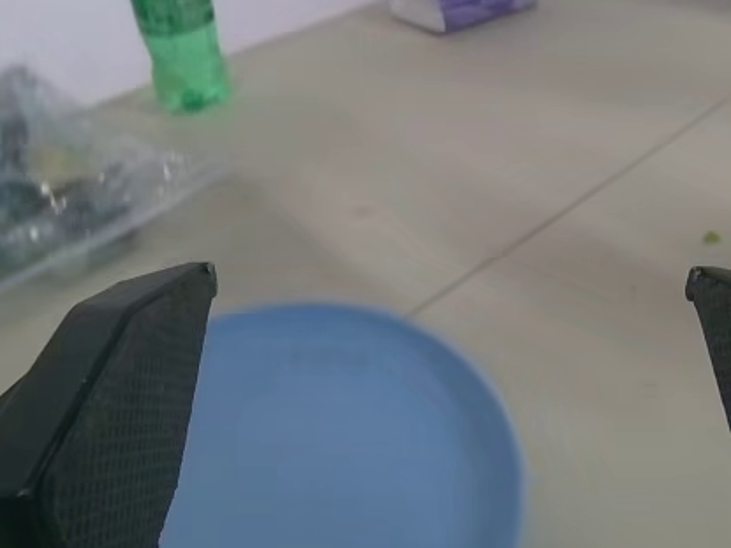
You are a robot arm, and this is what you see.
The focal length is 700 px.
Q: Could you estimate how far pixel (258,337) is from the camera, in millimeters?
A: ~360 mm
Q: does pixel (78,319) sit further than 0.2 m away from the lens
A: no
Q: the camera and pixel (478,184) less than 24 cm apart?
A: no
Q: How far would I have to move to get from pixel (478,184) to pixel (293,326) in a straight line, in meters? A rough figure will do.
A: ~0.18 m
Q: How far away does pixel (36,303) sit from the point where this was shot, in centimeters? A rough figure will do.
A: ~41 cm
